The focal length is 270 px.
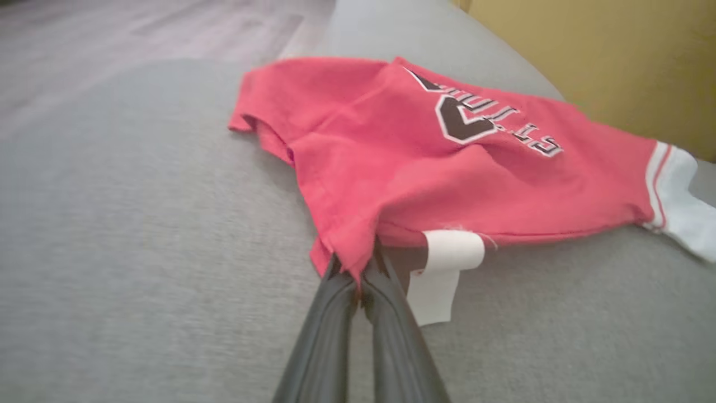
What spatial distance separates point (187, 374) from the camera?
0.113 metres

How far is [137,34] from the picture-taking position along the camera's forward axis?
1.250m

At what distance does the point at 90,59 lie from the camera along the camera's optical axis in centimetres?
102.2

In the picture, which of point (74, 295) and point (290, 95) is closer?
point (74, 295)

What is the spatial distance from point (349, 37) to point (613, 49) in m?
0.548

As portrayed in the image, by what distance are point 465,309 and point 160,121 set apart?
0.270 meters

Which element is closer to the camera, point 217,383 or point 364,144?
point 217,383

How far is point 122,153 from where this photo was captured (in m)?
0.192

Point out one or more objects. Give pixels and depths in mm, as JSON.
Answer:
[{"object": "garment", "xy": [447, 173], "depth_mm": 164}]

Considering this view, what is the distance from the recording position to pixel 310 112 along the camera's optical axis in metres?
0.214

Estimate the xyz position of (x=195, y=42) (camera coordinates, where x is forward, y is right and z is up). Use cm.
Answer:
(128.8, -78.7, 83.1)

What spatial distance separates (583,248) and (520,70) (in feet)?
1.823

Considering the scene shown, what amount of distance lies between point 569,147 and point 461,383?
9.99 inches

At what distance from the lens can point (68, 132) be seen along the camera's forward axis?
0.671 feet

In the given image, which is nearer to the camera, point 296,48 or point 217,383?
point 217,383

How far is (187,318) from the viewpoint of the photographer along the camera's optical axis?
0.413 ft

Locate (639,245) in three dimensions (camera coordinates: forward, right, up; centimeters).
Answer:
(20.2, 21.8, -2.5)

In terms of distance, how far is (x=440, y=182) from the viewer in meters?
0.159
